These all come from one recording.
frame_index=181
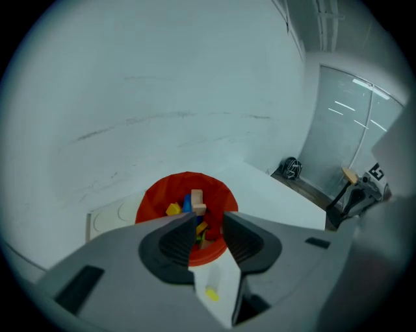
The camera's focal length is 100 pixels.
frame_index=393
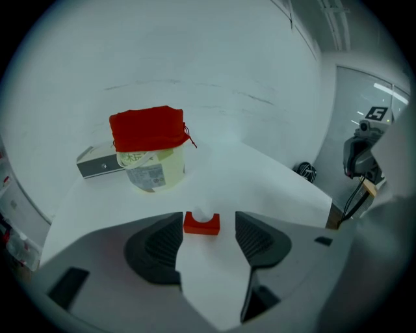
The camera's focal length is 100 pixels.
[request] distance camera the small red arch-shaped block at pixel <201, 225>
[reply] 144 mm
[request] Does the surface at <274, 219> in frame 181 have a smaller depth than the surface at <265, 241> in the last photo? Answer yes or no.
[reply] no
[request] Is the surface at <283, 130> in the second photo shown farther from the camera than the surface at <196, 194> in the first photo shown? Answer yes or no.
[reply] yes
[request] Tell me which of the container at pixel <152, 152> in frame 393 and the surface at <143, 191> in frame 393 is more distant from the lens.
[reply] the surface at <143, 191> in frame 393
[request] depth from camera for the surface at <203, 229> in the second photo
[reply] 144 mm
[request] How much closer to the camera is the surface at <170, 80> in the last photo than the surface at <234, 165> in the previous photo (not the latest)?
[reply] 297 mm
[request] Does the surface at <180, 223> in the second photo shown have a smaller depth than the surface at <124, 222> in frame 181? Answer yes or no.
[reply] yes
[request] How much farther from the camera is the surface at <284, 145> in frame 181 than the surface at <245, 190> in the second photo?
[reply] 1091 mm
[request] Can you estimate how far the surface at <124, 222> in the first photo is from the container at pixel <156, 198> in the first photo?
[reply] 173 mm
